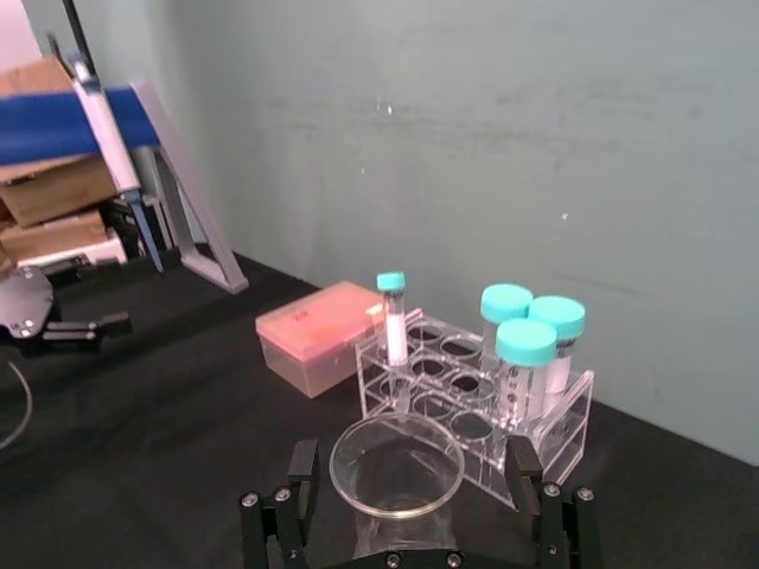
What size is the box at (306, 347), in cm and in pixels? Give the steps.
Physical size ≈ 11.2 cm
Opposite edges: (268, 364), (372, 320)
Size in pixels = √((372 - 268)² + (364 - 320)²) = 113 px
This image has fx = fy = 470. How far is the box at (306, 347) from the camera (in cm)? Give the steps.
Depth = focal length · physical size / size in pixels = 470 · 11.2 / 113 = 46.6 cm
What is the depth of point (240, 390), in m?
0.449
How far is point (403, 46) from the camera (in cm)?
74.0
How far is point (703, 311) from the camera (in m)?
0.573
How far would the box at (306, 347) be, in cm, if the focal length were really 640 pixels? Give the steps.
Depth = focal length · physical size / size in pixels = 640 · 11.2 / 113 = 63.4 cm
